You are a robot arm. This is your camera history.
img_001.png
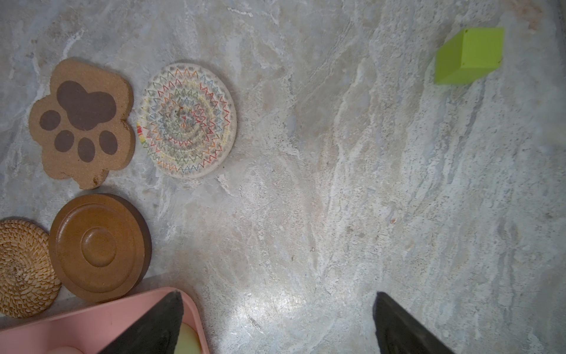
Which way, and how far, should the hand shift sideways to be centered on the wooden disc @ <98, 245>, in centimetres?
About 20.0 cm to the left, I think.
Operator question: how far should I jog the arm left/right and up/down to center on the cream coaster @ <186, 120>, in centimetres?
Approximately 9.4 cm to the left and 5.3 cm up.
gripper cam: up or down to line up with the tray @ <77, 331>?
Needs to go down.
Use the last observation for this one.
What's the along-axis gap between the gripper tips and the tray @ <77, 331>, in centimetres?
Approx. 7.1 cm.
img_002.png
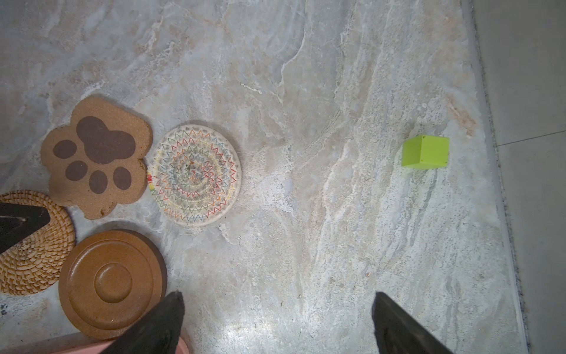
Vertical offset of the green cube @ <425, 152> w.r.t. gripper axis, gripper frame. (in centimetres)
I'd say 2.4 cm up.
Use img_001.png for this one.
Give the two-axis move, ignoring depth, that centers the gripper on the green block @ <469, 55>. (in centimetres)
15.7 cm to the right and 10.5 cm up to line up with the green block @ <469, 55>.
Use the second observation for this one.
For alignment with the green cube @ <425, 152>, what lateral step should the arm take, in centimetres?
16.2 cm to the right to line up with the green cube @ <425, 152>.
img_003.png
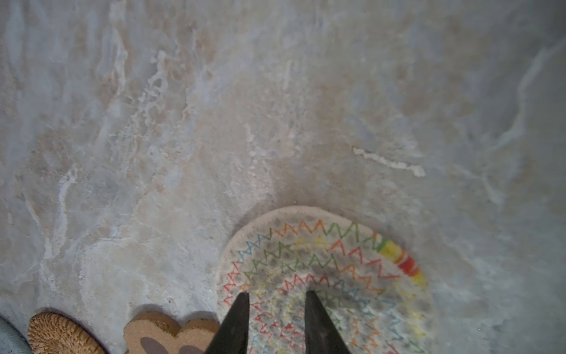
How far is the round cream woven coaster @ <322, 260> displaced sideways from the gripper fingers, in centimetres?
2.1 cm to the right to line up with the round cream woven coaster @ <322, 260>.
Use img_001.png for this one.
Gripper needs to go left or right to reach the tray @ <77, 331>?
Left, I think.
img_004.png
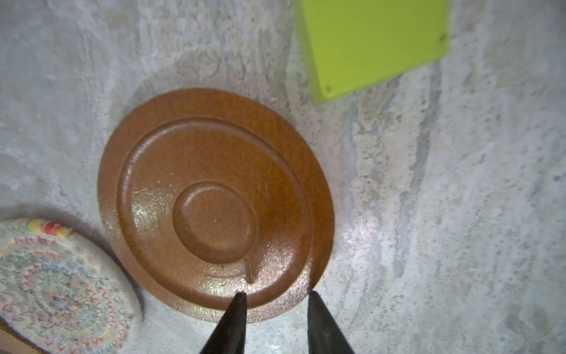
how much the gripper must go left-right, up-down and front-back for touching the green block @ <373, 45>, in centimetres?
The green block @ <373, 45> is 2.4 cm to the right, 9.5 cm up and 0.5 cm back.
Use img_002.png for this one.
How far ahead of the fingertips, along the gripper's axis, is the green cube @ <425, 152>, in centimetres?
That'd be 14.7 cm.
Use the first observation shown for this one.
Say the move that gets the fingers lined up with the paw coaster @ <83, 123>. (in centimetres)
21.0 cm to the left and 5.0 cm up, roughly.
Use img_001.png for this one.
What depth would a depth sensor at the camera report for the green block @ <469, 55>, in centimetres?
Somewhere near 16.2 cm.
